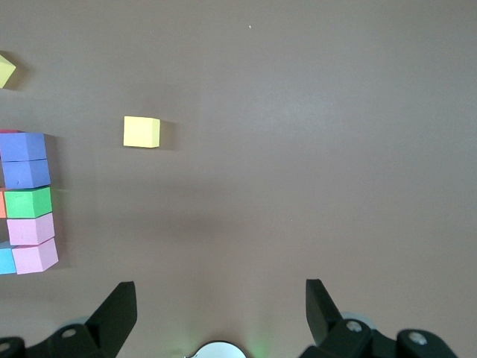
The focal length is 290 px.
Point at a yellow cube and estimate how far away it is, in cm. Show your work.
Pixel: (141, 130)
Opposite edges: (123, 131), (158, 133)
Size in the image = sqrt((158 - 123)^2 + (133 - 131)^2) = 35 px
Actual size: about 7.2 cm
Distance from the camera = focal length * actual size / size in the image = 290 * 7.2 / 35 = 59.7 cm
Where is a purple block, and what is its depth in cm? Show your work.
Pixel: (25, 231)
Opposite edges: (29, 218), (33, 244)
Size in the image = sqrt((33 - 29)^2 + (244 - 218)^2) = 26 px
Actual size: about 6.0 cm
Distance from the camera = focal length * actual size / size in the image = 290 * 6.0 / 26 = 66.9 cm
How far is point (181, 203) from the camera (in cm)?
69.2
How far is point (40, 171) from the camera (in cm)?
65.4
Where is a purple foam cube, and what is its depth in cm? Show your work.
Pixel: (39, 257)
Opposite edges: (33, 245), (39, 271)
Size in the image = sqrt((39 - 33)^2 + (271 - 245)^2) = 27 px
Actual size: about 6.2 cm
Distance from the camera = focal length * actual size / size in the image = 290 * 6.2 / 27 = 66.6 cm
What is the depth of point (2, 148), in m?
0.61
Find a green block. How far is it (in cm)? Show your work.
Pixel: (28, 203)
Opposite edges: (27, 189), (30, 218)
Size in the image = sqrt((30 - 27)^2 + (218 - 189)^2) = 29 px
Actual size: about 6.5 cm
Distance from the camera = focal length * actual size / size in the image = 290 * 6.5 / 29 = 65.0 cm
